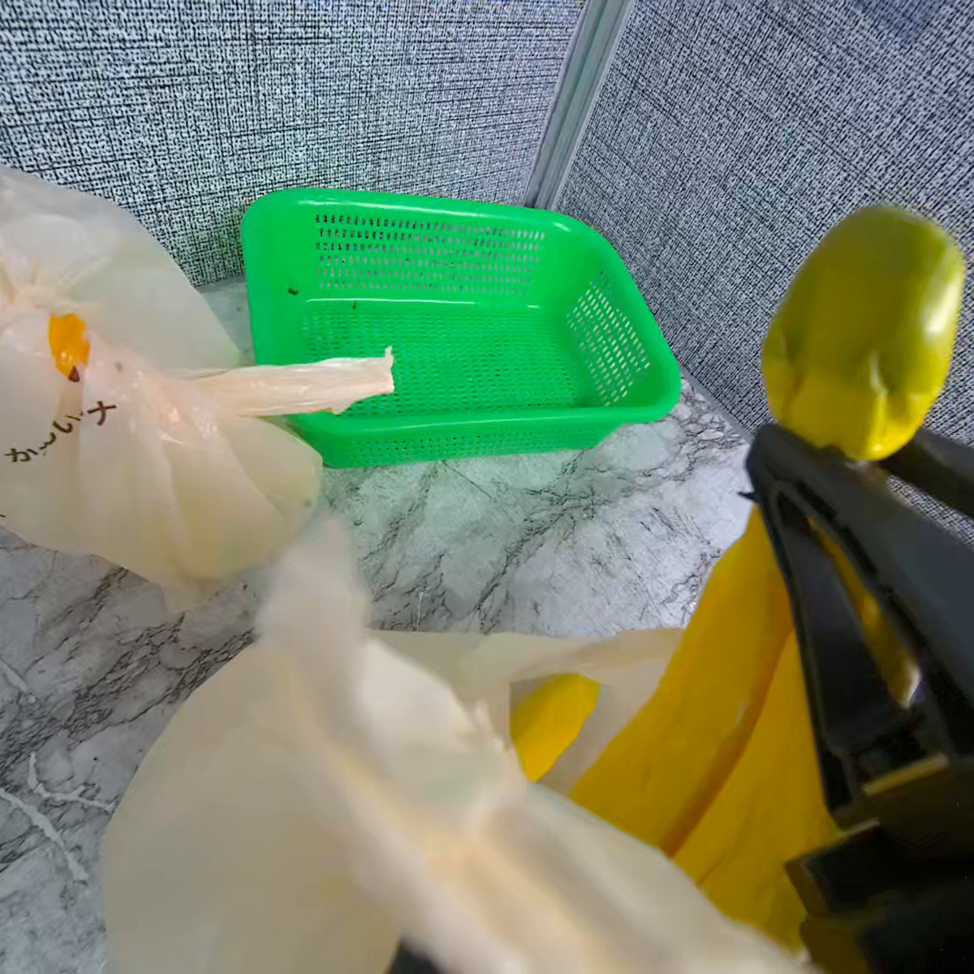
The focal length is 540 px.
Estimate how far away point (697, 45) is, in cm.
57.6
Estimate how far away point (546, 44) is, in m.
0.625
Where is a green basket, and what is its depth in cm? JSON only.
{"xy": [501, 299], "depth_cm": 61.7}
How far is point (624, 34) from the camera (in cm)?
62.2
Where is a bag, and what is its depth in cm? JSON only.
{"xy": [24, 346], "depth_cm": 21.2}
